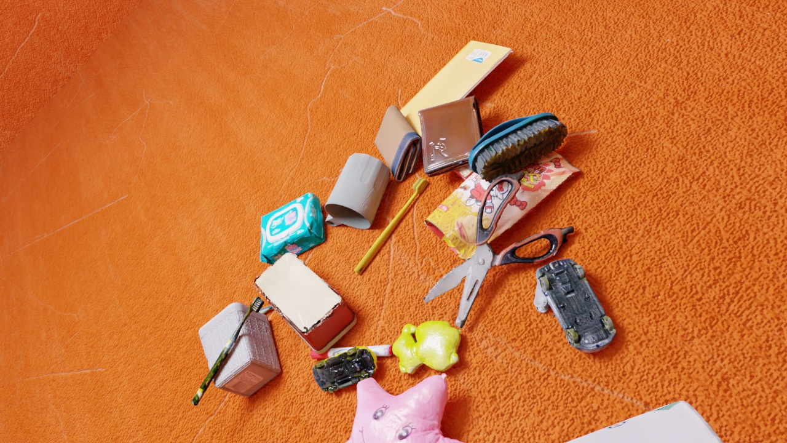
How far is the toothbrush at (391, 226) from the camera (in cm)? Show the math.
Opposite edges: (424, 178), (358, 273)
Actual span across the line of sight ~ 18.9 cm
Apparent span = sqrt((424 - 358)**2 + (273 - 178)**2) = 116 px
Focal length ~ 560 px
Depth = focal length * actual span / apparent span = 560 * 18.9 / 116 = 91.2 cm
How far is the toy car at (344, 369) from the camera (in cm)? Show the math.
Opposite edges: (315, 381), (376, 356)
Actual span across the line of sight ~ 9.5 cm
Apparent span = sqrt((376 - 315)**2 + (381 - 356)**2) = 66 px
Depth = focal length * actual span / apparent span = 560 * 9.5 / 66 = 80.6 cm
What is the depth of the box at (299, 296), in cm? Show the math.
Opposite edges: (273, 265), (340, 338)
Actual span across the line of sight ~ 15.8 cm
Apparent span = sqrt((340 - 273)**2 + (338 - 265)**2) = 99 px
Depth = focal length * actual span / apparent span = 560 * 15.8 / 99 = 89.4 cm
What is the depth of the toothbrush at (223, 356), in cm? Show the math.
Opposite edges: (261, 298), (192, 403)
Actual span across the line of sight ~ 19.2 cm
Apparent span = sqrt((261 - 192)**2 + (403 - 298)**2) = 126 px
Depth = focal length * actual span / apparent span = 560 * 19.2 / 126 = 85.3 cm
